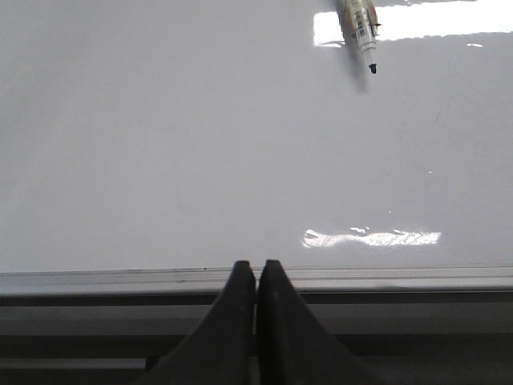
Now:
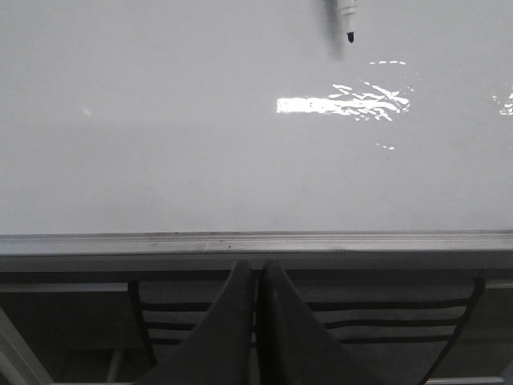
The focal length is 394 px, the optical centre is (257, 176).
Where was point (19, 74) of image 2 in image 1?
[69, 116]
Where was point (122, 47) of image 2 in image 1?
[164, 91]
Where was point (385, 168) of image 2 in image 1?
[427, 194]
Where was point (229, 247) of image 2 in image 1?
hidden
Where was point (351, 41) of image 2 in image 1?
[374, 72]
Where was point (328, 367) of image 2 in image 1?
on the gripper
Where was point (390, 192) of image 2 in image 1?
[436, 220]
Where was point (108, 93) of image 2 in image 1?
[147, 130]
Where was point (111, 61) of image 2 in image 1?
[153, 103]
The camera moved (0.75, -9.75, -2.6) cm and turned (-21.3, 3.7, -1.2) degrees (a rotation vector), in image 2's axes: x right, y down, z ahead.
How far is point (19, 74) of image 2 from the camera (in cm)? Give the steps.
Same point in image 1: (69, 116)
Lens distortion: small
With the camera's turn undone = (69, 116) rotated by (21.3, -3.7, 1.2) degrees = (9, -62)
Parallax in y = -62 - 74 = -136 px
Pixels from centre = -62 - 176 = -238 px
Depth = (focal length * move down - pixels from centre * move ahead) / parallax = (394 * (-9.75) - (-238) * (-2.6)) / (-136) = (-3841.5 - 618.8) / (-136) = -4460.3 / (-136) = 32.8 cm
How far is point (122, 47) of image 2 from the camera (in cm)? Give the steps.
Same point in image 1: (164, 91)
Lens distortion: small
With the camera's turn undone = (164, 91) rotated by (21.3, -3.7, 1.2) degrees = (121, -91)
Parallax in y = -91 - 47 = -138 px
Pixels from centre = -91 - 176 = -267 px
Depth = (focal length * move down - pixels from centre * move ahead) / parallax = (394 * (-9.75) - (-267) * (-2.6)) / (-138) = (-3841.5 - 694.2) / (-138) = -4535.7 / (-138) = 32.9 cm
